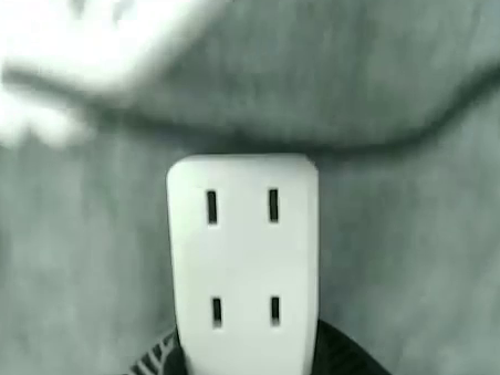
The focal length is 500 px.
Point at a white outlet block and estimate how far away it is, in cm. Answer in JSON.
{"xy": [243, 267], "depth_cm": 10.1}
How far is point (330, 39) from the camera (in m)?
0.114
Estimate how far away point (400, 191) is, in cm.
12.1
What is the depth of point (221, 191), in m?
0.097
